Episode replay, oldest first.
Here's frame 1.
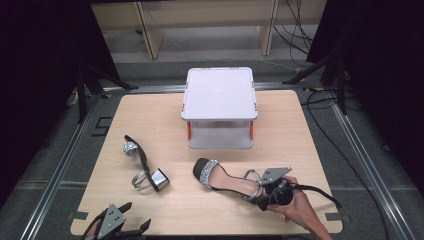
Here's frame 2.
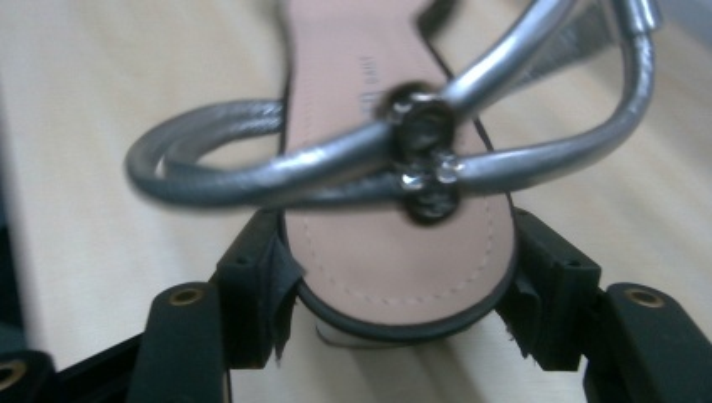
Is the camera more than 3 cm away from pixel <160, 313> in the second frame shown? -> yes
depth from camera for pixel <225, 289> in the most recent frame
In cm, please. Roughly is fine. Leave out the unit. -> 7
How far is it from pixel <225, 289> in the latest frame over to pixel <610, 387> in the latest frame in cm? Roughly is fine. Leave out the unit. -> 7
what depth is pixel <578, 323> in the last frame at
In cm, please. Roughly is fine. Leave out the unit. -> 7
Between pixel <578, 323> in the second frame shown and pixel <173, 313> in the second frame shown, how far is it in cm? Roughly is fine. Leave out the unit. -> 8
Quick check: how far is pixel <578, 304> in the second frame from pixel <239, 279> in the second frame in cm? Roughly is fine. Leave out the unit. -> 7
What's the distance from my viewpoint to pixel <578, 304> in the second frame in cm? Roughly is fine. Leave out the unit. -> 7
